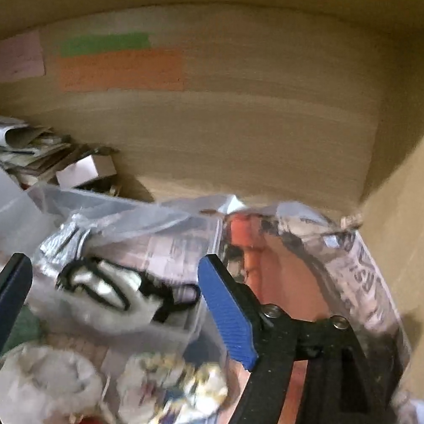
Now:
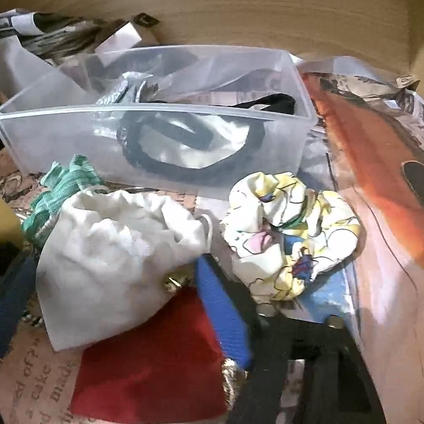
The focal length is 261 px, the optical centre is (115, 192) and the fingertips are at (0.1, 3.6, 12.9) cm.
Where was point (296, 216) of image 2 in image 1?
[174, 384]
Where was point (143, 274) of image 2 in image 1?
[51, 416]
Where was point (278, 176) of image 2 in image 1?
[165, 357]
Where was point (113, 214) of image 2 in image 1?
[40, 364]
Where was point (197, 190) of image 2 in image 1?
[109, 344]
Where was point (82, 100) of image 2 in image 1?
[36, 226]
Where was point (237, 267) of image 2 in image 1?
[121, 411]
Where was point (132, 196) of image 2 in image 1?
[56, 351]
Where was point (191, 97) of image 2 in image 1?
[131, 239]
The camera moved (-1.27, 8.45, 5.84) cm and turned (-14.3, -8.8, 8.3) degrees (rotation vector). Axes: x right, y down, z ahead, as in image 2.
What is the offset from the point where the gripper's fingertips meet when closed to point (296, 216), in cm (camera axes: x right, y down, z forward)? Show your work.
Same point in image 1: (174, 384)
Lens distortion: too large to triangulate
Depth by eye: about 12.1 cm
Right of the camera: about 10.3 cm
Down from the camera: about 1.3 cm
Offset = (right, down, depth) - fingertips = (10.3, 1.3, 12.1) - (0.1, 3.6, 12.9) = (10.2, -2.3, -0.8) cm
Would closing now pinch that exact spot? no
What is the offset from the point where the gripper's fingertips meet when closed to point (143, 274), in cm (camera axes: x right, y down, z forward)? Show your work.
Same point in image 1: (51, 416)
Lens distortion: too large to triangulate
Depth by eye: about 11.1 cm
Right of the camera = (x - centre x) * depth / focal length = (143 - 115) * 11.1 / 261 = 1.2 cm
Down from the camera = (y - centre y) * depth / focal length = (274 - 192) * 11.1 / 261 = 3.5 cm
Offset = (right, down, depth) - fingertips = (1.2, 3.5, 11.1) - (0.1, 3.6, 12.9) = (1.1, -0.1, -1.8) cm
Would closing now pinch that exact spot? yes
